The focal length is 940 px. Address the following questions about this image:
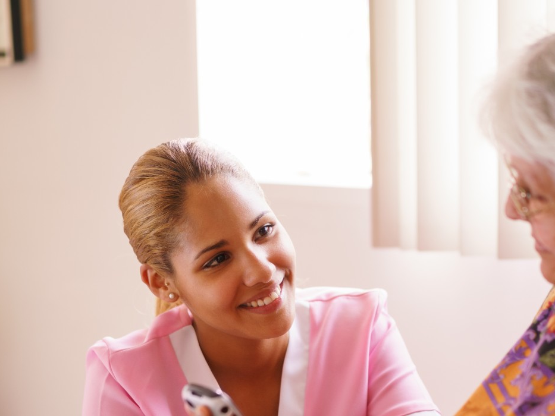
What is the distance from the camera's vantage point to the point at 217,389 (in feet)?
4.54

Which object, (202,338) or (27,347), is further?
(27,347)

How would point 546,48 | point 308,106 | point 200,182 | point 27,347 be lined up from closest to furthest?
point 546,48, point 200,182, point 308,106, point 27,347

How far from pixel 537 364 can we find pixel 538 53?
1.15ft

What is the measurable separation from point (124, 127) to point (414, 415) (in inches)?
50.0

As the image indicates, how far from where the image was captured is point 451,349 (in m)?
1.80

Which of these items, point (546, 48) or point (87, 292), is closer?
point (546, 48)

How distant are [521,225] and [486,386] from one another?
550 millimetres

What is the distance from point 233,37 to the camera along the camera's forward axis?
2.25 m

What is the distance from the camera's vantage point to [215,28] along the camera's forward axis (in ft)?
7.24

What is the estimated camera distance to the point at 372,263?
1919mm

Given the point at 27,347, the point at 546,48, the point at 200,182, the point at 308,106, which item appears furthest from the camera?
the point at 27,347

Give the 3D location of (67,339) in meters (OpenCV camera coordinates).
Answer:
(-0.59, 0.37, 2.67)

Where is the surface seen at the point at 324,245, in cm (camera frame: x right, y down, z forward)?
(10, 8, 202)

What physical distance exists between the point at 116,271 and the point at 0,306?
637 mm

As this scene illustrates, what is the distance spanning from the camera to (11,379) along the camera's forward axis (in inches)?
115

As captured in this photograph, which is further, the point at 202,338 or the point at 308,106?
the point at 308,106

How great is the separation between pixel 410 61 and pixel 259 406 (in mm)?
700

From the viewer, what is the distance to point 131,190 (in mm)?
1367

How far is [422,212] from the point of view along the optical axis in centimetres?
171

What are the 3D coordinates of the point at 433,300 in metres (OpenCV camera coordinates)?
(0.30, 0.18, 1.82)

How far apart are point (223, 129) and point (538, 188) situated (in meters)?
1.47

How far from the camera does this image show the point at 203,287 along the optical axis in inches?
52.0
